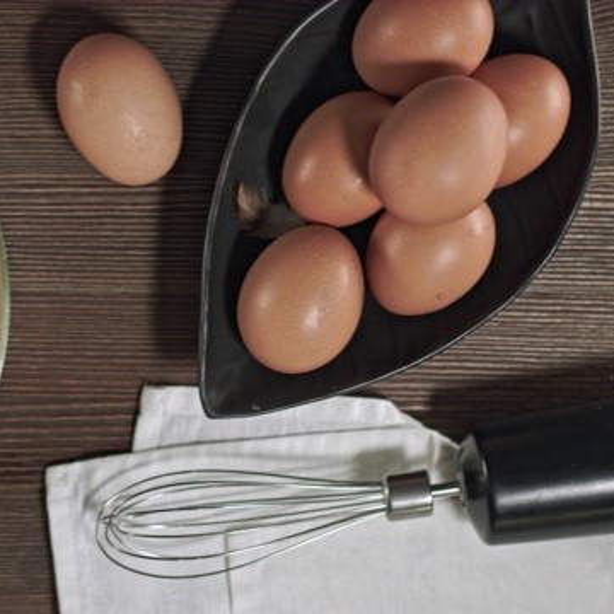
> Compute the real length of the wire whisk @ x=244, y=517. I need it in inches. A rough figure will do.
6
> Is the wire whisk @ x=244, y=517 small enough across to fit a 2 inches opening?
yes
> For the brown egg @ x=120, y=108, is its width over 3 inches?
no
